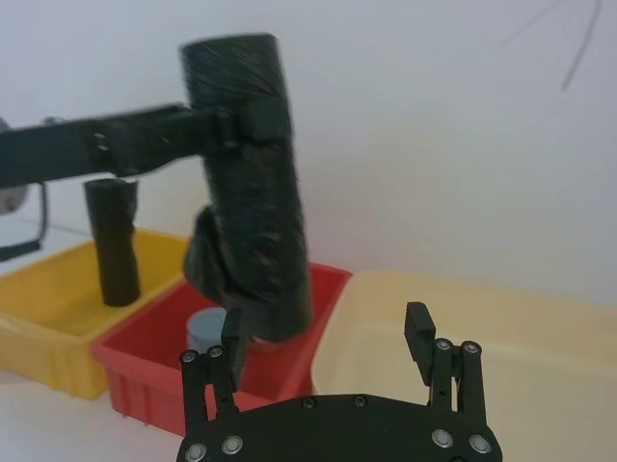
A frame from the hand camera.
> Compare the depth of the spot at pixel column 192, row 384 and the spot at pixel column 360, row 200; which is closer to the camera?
the spot at pixel column 192, row 384
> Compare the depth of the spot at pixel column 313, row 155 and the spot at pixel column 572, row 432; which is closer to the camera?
the spot at pixel column 572, row 432
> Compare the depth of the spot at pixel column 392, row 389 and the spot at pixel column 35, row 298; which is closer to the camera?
the spot at pixel column 392, row 389
